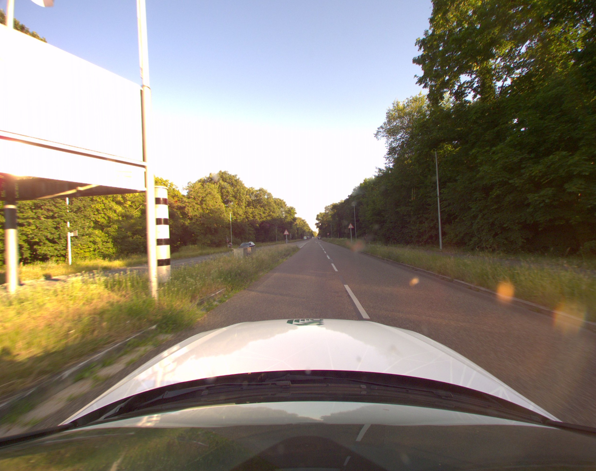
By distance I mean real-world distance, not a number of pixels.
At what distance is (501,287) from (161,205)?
9.45 meters

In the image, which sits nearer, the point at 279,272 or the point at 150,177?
the point at 150,177

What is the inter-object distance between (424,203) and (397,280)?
16.5 m

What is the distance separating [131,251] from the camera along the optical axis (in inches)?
1087

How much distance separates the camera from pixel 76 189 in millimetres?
4836

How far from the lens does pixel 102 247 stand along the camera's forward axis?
23662 mm

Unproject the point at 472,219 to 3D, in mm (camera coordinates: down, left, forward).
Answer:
(-939, -10884, 14279)

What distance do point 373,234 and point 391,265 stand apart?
2700cm

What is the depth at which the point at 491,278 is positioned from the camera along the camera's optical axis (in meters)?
5.86

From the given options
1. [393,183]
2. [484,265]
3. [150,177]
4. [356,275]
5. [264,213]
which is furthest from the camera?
[264,213]

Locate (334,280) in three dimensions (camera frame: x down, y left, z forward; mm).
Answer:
(1622, -1163, 7932)

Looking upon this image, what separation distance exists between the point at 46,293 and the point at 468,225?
20015 mm

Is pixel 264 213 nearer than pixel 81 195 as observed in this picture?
No

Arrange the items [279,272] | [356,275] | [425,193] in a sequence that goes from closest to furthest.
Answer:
[356,275], [279,272], [425,193]

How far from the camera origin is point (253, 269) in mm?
7547

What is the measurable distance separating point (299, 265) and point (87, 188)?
906cm

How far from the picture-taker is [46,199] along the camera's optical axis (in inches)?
193

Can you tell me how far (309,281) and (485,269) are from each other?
5097mm

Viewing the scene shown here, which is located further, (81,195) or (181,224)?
(181,224)

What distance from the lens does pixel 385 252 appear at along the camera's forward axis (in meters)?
14.5

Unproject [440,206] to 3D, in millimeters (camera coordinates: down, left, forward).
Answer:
(-2089, -10642, 17191)

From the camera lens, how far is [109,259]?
2443 centimetres

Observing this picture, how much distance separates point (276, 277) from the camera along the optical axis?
8.76 metres
